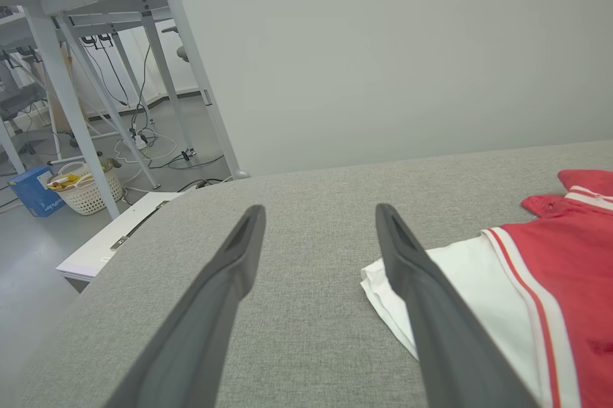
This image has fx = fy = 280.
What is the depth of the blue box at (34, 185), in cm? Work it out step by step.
Real size ≈ 21.9 cm
Endpoints: (26, 170), (50, 214)
Size in the image = √((50 - 26)² + (214 - 170)²) = 50 px
Depth = focal length × real size / size in the image = 280 × 21.9 / 50 = 122.6 cm
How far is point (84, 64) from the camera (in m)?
1.028
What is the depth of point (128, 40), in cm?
250.7
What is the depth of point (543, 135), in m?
0.579
